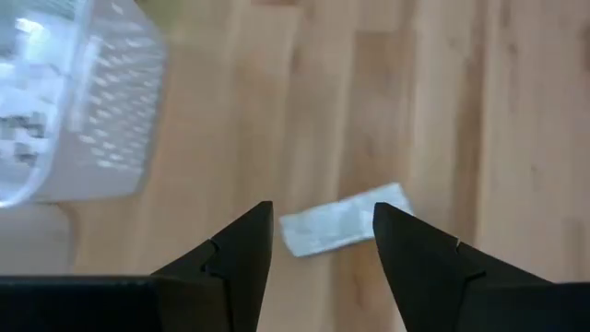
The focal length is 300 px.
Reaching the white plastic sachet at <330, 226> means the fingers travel 1.1 cm right, 4.6 cm down and 7.2 cm forward.
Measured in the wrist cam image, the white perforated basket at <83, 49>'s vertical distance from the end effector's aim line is 6.1 cm up.
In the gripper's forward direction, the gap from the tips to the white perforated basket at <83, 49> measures 6.2 cm.
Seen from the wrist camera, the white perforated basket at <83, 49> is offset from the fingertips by 11.7 cm left.
